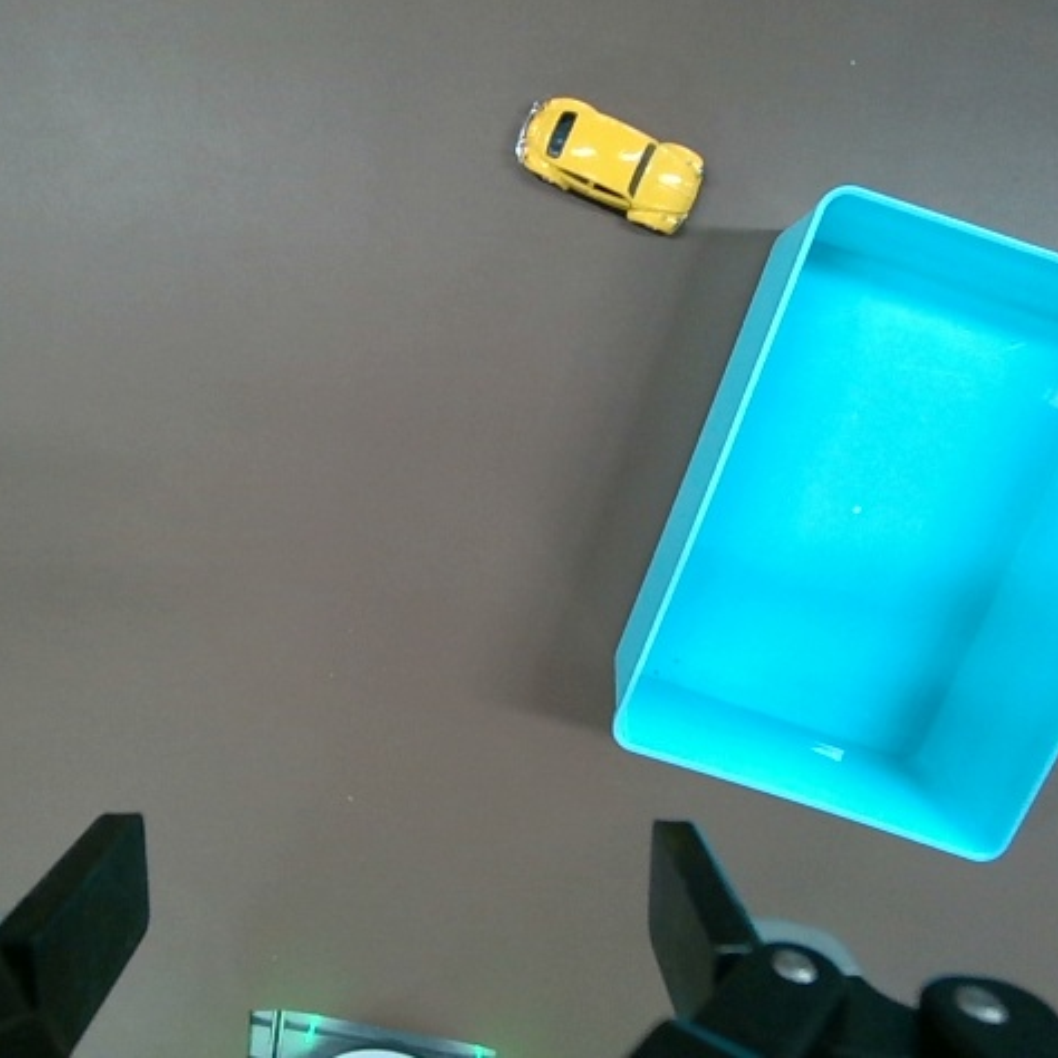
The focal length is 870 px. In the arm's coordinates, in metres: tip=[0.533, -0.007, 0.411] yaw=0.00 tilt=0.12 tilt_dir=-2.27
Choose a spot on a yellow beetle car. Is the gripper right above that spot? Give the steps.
Yellow beetle car: at (579, 148)
Where the gripper would land: (490, 484)
Error right in the image ≈ 0.052 m
Error up in the image ≈ 0.201 m
Image right, in the arm's axes = (cos(yaw), sin(yaw)) = (cos(0.00), sin(0.00)) = (1.000, 0.000)
Image up, in the arm's axes = (-sin(yaw), cos(yaw)) = (0.000, 1.000)
Move = error right * image right + error up * image up = 0.052 * (1.000, 0.000) + 0.201 * (0.000, 1.000) = (0.052, 0.201) m
Goal = tip + move = (0.533, -0.007) + (0.052, 0.201) = (0.585, 0.194) m
Length of the move = sqrt(0.052^2 + 0.201^2) = 0.208 m
Lined up (within 0.02 m)? 0.208 >= 0.02, so no
